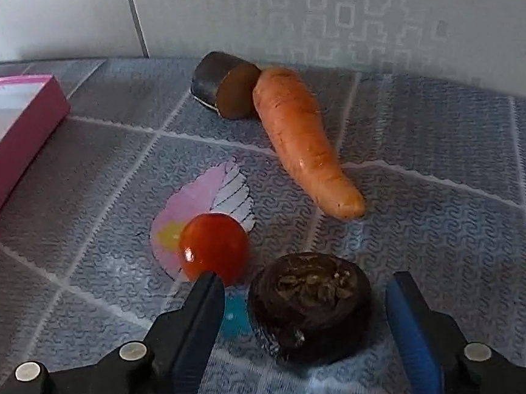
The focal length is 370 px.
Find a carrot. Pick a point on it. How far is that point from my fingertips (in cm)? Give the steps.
Where the fingertips would meet: at (307, 279), depth ~ 12.9 cm
Carrot: at (286, 107), depth ~ 17.8 cm
Ahead = object depth - fingertip depth = 17.8 - 12.9 = 4.9 cm
Right of the fingertips ~ -0.9 cm
Down from the fingertips ~ -7.0 cm
Distance = sqrt(ahead**2 + right**2 + down**2) = sqrt(4.9**2 + (-0.9)**2 + (-7.0)**2) = 8.6 cm
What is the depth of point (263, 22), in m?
0.237
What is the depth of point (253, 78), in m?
0.195
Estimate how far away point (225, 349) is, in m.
0.126
